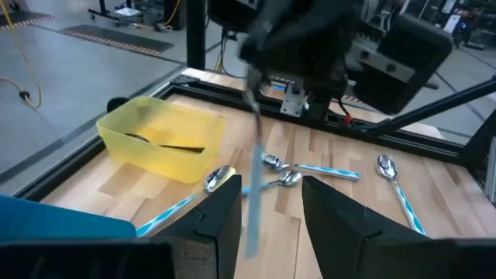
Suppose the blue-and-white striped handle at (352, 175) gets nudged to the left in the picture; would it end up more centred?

yes

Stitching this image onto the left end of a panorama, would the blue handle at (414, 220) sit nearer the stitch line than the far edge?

yes

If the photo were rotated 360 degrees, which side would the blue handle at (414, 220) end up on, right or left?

right

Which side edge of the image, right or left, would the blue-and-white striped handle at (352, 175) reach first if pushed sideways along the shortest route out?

right

